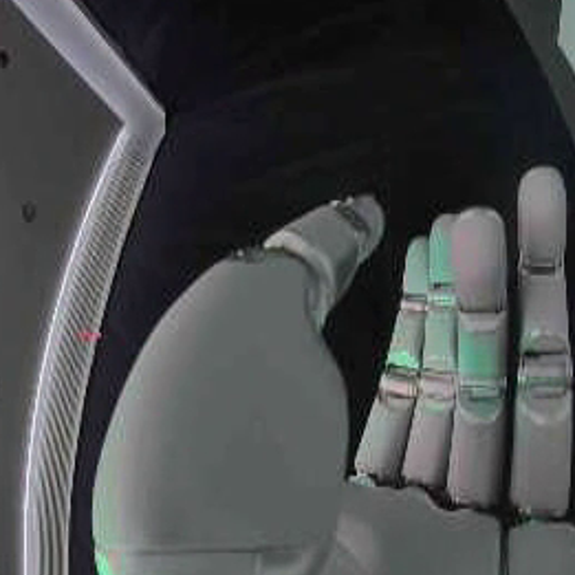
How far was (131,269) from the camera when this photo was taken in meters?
1.27

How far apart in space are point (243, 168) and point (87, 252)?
2.975 ft

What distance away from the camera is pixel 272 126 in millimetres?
997

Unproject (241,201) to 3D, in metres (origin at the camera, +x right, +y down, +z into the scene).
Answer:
(-0.154, -0.223, 0.962)

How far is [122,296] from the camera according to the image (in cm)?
125.5

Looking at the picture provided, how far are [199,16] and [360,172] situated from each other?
103.9cm

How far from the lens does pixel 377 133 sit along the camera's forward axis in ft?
2.42

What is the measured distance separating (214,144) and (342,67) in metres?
0.57

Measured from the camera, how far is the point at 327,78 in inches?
36.00

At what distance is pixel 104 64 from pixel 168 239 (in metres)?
1.01

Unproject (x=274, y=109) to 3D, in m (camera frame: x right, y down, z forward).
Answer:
(-0.062, -0.520, 1.023)

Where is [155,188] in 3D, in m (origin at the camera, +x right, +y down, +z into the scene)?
(-0.655, -0.387, 1.378)

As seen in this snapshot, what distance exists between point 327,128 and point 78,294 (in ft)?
4.15

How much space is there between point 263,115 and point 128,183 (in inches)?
34.00

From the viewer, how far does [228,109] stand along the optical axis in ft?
3.98

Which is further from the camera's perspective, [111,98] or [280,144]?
[111,98]

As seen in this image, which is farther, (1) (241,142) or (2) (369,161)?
(1) (241,142)

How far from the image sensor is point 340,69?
894mm

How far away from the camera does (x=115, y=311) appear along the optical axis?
1.26 m

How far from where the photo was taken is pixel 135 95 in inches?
58.83
